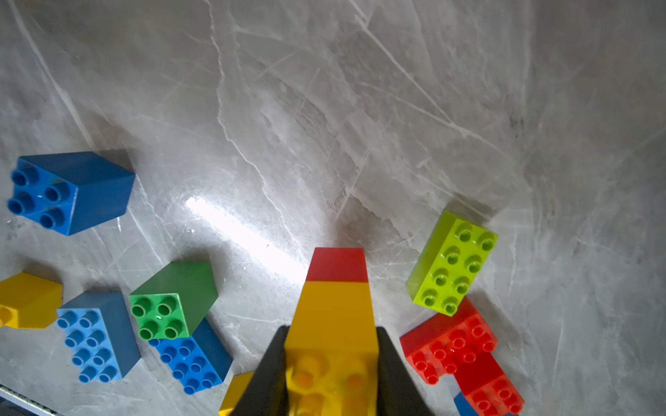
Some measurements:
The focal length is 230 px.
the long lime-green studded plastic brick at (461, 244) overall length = 62 millimetres.
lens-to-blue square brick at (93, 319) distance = 169 millimetres.
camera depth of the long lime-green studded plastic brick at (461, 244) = 155 millimetres.
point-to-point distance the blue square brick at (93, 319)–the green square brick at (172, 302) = 82 millimetres.
